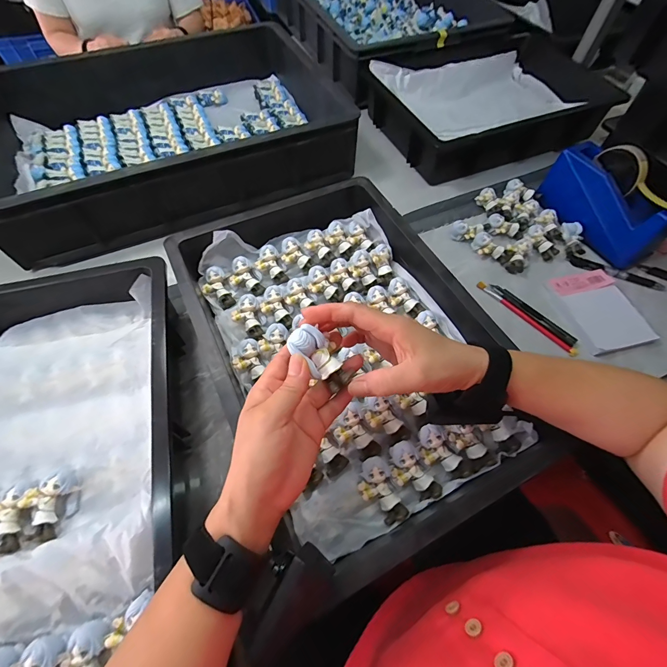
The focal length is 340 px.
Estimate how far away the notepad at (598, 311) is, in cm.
49.5
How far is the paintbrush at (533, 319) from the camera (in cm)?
51.1
